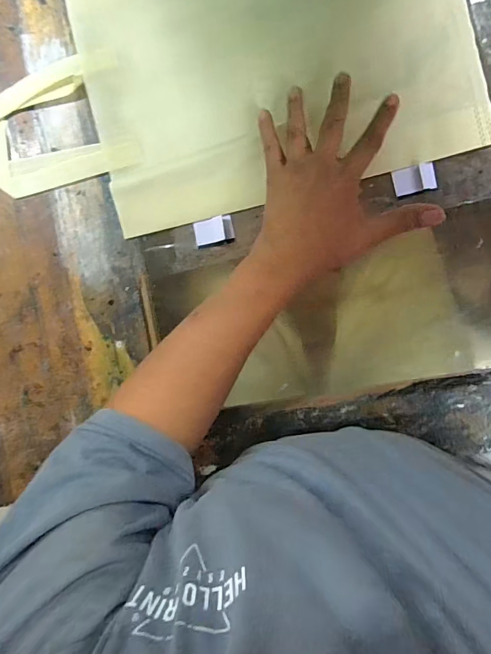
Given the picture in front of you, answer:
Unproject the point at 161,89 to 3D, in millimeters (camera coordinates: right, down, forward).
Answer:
(-93, -262, 426)

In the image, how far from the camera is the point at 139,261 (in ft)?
1.519

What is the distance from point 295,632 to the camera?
0.218m

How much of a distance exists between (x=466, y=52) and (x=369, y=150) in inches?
6.27

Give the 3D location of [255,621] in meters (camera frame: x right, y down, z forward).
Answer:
(0.004, 0.139, 0.219)

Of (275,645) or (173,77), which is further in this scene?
(173,77)

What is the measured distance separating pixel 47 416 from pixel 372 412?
37.5 cm

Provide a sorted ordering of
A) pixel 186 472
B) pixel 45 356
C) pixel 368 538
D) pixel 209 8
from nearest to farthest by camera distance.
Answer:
pixel 368 538 → pixel 186 472 → pixel 209 8 → pixel 45 356

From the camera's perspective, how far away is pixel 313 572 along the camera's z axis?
246 mm

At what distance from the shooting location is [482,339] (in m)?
0.461

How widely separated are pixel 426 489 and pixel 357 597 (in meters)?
0.105

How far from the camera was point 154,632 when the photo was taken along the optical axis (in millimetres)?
219

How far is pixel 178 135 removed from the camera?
430 mm

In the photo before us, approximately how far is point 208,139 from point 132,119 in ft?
0.297

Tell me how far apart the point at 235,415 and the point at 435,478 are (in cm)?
22.1

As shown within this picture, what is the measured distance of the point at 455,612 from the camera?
225mm

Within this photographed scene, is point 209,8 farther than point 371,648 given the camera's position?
Yes

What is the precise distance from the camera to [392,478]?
325mm

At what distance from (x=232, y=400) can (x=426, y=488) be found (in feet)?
0.902

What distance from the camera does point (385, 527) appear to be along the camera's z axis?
0.905ft

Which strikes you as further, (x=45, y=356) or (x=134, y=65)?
(x=45, y=356)

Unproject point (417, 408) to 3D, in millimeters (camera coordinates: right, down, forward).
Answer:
(177, 81, 449)

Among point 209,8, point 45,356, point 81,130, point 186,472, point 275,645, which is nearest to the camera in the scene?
point 275,645
